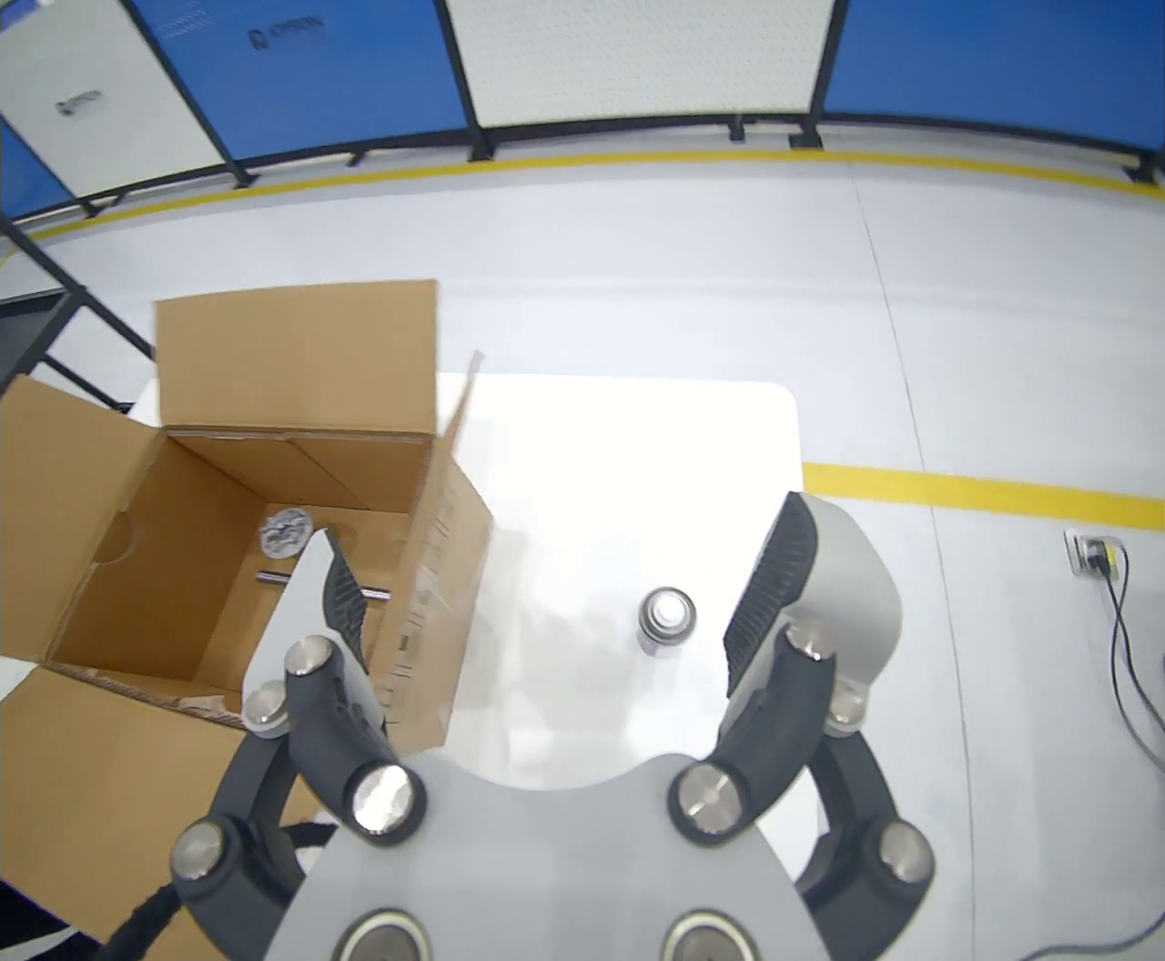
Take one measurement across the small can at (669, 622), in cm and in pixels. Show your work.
True size ≈ 4.2 cm
Opposite edges: (638, 622), (695, 622)
Size in pixels = 695 - 638 = 57 px
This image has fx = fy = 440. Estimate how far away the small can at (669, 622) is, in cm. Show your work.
Distance = focal length * true size / size in pixels = 440 * 4.2 / 57 = 32.4 cm
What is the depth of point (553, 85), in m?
1.758
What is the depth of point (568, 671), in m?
0.412
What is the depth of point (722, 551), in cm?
43.4
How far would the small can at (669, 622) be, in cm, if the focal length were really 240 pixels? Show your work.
Distance = focal length * true size / size in pixels = 240 * 4.2 / 57 = 17.7 cm
